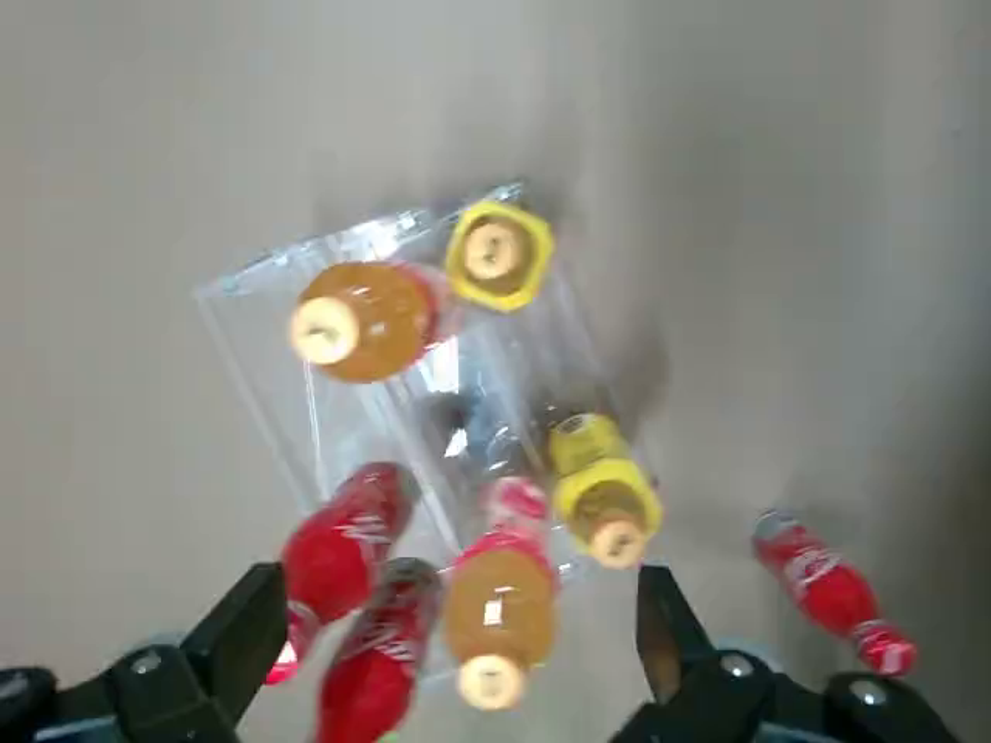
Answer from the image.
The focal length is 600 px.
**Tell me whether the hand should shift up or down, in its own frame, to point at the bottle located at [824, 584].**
You'd move down.

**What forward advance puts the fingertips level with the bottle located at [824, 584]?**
About 27.8 cm along the axis.

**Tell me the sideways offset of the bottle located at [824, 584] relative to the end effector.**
24.7 cm to the right or so.

